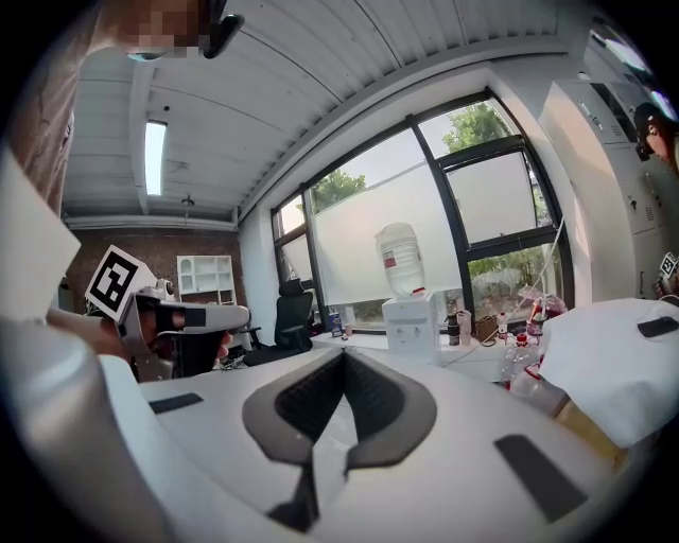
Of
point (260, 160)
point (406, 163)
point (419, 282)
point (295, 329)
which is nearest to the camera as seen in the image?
point (419, 282)

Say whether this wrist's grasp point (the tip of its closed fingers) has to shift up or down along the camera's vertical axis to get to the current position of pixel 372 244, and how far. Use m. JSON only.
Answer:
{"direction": "up", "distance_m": 0.336}

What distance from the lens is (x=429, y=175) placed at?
1.289 m

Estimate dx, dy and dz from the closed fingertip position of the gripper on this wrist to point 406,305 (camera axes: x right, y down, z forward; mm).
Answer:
(372, 152, 783)

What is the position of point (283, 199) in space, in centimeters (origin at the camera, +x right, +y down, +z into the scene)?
(-105.9, -125.1, 261.0)

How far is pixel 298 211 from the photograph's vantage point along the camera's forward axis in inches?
96.77

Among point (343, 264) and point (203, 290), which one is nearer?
point (343, 264)

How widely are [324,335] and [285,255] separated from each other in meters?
1.542

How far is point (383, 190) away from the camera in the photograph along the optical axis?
1586mm

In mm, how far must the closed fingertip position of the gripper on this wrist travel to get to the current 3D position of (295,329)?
1290

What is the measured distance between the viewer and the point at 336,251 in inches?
79.21

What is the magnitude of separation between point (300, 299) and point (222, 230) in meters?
2.678

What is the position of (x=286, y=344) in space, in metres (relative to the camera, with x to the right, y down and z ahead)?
(-0.601, 0.777, 1.565)

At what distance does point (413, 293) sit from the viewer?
938 millimetres

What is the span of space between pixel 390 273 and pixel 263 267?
2.251 metres

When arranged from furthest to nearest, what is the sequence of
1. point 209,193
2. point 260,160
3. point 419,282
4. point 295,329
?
point 209,193
point 260,160
point 295,329
point 419,282

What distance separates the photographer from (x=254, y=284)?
2810mm

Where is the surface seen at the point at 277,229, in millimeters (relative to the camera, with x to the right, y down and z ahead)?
(-1218, -756, 2782)

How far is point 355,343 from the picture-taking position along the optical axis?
1.544 m

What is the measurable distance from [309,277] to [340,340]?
1.068 metres

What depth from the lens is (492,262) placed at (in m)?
1.090

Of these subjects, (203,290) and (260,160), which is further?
(203,290)

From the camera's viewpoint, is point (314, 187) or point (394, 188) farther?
point (314, 187)

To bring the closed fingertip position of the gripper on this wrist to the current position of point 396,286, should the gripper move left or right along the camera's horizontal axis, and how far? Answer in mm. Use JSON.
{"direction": "right", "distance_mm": 338}

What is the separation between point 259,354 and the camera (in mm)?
1406

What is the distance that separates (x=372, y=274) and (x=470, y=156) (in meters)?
1.474

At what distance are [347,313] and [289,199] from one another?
2082mm
